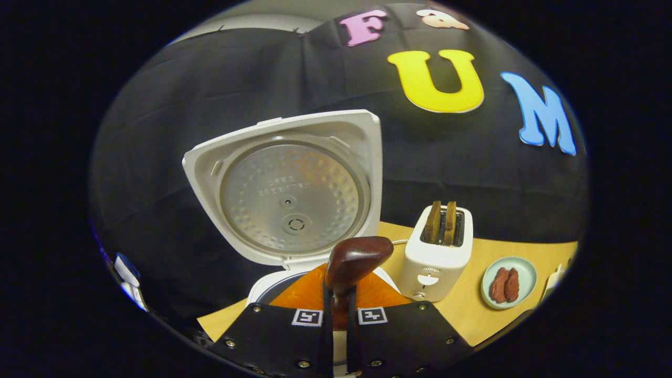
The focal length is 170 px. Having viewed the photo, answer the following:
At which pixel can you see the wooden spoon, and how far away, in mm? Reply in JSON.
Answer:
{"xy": [354, 260], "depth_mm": 73}

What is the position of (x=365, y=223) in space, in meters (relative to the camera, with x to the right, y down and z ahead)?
(0.041, 0.050, 0.230)

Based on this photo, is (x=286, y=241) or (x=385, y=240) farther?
(x=286, y=241)

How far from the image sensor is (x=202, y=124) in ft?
1.599

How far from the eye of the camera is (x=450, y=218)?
264 mm

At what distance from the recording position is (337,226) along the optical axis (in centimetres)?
23.1

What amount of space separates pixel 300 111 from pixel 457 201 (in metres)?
0.916

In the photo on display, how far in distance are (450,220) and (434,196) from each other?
1.128 ft

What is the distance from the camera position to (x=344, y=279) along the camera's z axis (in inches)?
3.24

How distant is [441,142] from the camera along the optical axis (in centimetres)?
48.5

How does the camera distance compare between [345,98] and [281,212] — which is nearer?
[281,212]

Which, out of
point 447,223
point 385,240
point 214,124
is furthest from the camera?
point 214,124

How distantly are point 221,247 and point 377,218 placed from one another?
76.0 centimetres

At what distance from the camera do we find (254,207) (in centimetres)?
19.6

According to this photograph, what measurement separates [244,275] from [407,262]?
840 mm

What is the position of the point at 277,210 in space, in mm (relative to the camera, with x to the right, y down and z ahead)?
(-74, 26, 203)

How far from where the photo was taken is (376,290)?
9.3cm

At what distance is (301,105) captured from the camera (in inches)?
32.53
